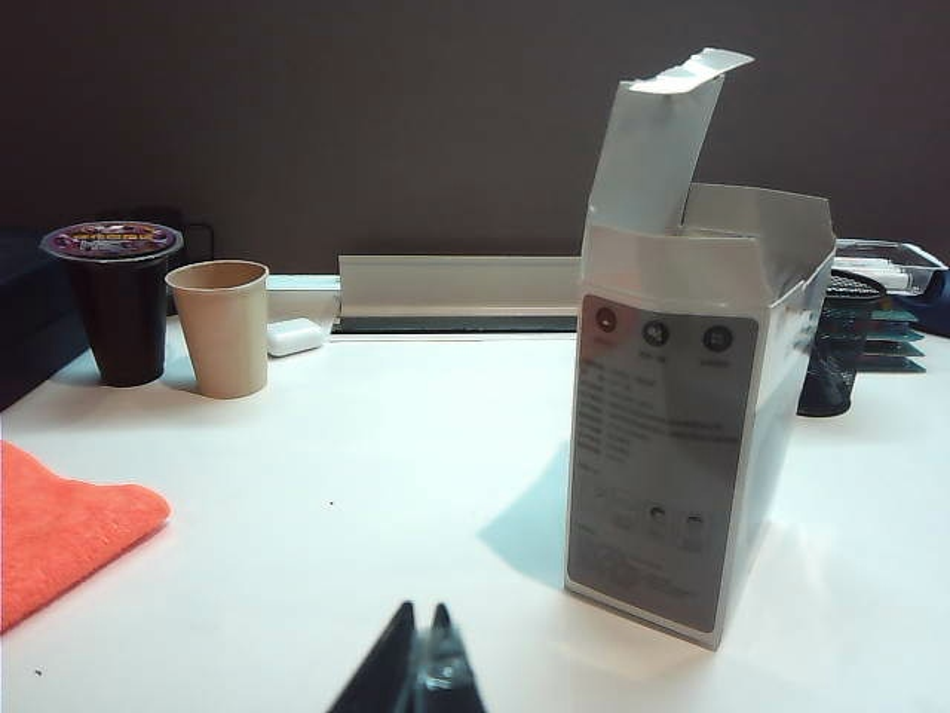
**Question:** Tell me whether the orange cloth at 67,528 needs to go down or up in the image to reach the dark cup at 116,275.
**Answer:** up

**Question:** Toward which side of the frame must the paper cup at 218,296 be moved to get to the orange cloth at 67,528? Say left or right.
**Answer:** left

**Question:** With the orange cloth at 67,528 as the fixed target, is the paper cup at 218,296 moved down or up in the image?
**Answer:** down

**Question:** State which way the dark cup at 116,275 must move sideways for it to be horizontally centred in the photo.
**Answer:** right

